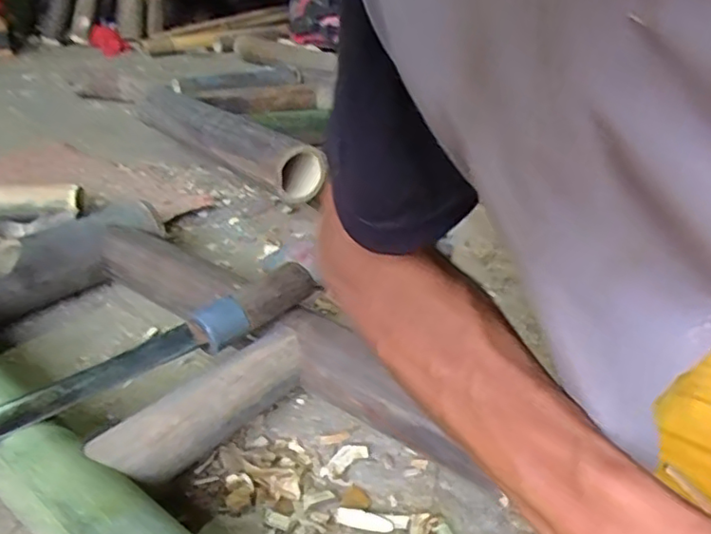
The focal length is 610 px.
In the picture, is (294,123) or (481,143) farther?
(294,123)

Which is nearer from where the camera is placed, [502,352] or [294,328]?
[502,352]

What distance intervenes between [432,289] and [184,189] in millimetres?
697

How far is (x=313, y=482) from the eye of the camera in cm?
47.0

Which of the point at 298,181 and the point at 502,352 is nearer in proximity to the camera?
the point at 502,352

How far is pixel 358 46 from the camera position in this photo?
0.215m

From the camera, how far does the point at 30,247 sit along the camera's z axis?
0.634 metres

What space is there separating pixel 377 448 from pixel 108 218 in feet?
1.334

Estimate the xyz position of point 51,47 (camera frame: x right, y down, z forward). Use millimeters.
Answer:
(-756, -547, 1530)

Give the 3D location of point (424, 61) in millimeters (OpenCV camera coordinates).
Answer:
(18, -54, 161)

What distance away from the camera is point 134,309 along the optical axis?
679 mm

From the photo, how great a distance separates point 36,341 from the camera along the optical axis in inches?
24.47

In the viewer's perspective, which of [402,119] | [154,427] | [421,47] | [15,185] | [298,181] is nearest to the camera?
[421,47]

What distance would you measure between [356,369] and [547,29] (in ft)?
1.232

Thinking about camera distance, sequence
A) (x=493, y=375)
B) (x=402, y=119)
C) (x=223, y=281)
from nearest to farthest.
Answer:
(x=402, y=119) → (x=493, y=375) → (x=223, y=281)

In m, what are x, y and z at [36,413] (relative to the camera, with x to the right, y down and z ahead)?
(-0.222, 0.102, 0.428)

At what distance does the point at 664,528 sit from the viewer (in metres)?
0.203

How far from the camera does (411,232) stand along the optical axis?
26.9cm

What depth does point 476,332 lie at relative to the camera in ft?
0.906

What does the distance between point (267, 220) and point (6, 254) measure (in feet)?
1.041

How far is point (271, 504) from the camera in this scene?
1.479 ft

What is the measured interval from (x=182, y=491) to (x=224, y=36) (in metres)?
1.460

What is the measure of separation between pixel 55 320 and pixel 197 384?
0.901 ft
